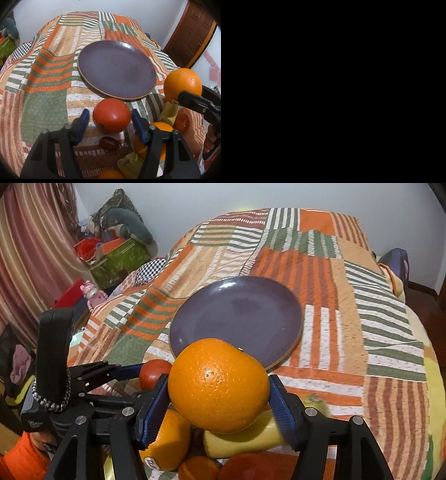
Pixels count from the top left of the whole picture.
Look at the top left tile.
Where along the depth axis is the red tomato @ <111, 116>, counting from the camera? Maybe 9.3 cm.
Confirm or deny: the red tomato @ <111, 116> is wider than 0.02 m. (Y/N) Y
